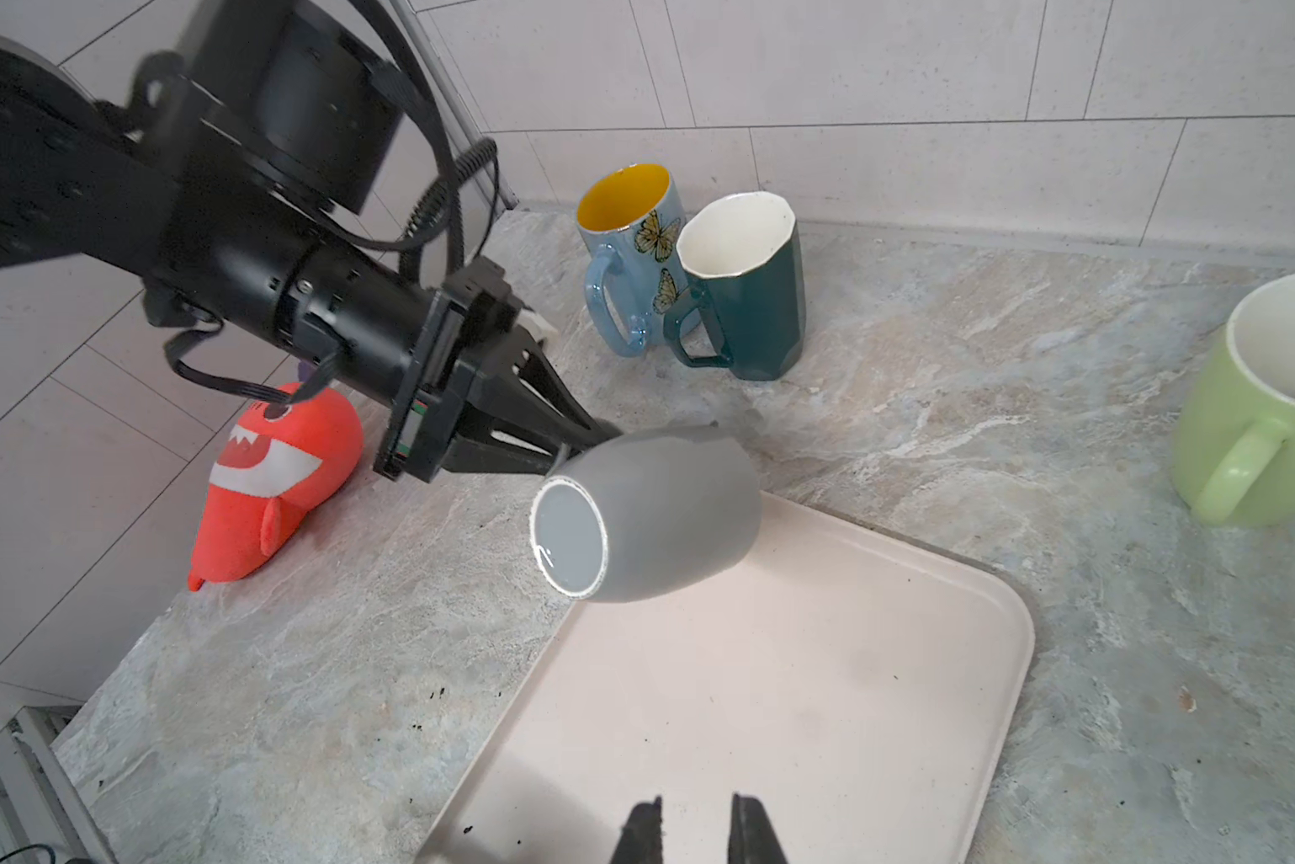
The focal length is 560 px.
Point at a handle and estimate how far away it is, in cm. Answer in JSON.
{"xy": [1264, 437], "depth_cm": 24.1}
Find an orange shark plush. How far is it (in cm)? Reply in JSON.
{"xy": [288, 458], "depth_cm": 48.8}
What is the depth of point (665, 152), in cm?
61.0
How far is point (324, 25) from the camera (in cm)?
23.2
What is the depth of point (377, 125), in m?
0.252
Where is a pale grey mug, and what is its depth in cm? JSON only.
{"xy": [647, 510], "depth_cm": 24.7}
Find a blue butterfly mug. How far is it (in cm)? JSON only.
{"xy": [630, 237], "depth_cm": 43.6}
